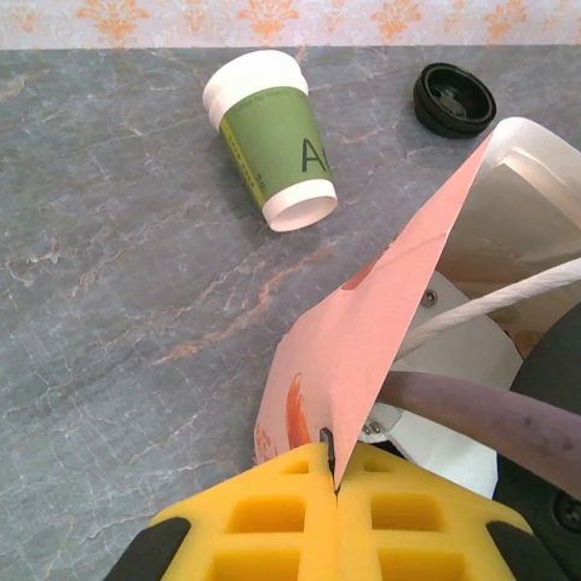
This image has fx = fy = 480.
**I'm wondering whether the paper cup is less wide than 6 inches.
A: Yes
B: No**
A

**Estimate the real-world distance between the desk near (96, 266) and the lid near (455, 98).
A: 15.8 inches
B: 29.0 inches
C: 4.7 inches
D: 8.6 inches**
A

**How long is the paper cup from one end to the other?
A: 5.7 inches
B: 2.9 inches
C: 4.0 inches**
A

